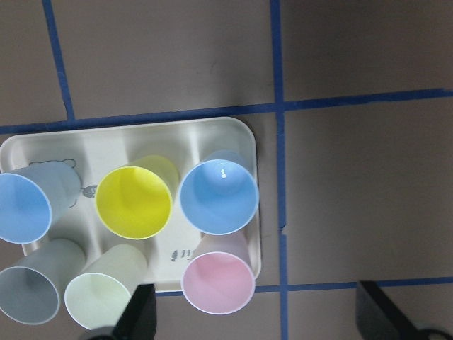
[INFO] axial distance tip to the cream cup at (x=107, y=293): 19.6 cm
[INFO] sideways and up-down fingertip shift to the cream cup at (x=107, y=293): 15.0 cm to the left, then 10.3 cm down
